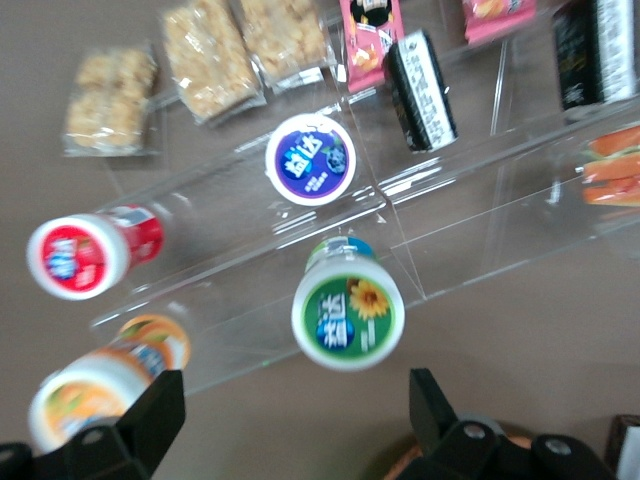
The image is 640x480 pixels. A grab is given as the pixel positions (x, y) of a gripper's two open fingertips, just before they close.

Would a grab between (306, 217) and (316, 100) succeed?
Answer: No

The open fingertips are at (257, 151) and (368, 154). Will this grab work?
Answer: Yes

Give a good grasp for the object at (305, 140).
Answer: [[258, 155], [366, 166]]

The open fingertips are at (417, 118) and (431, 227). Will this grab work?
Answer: No

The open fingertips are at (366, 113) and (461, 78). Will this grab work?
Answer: Yes

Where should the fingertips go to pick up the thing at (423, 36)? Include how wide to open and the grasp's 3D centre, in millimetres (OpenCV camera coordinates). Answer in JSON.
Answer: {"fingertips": [[381, 113], [449, 87]], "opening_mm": 52, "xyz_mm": [65, -101, 277]}

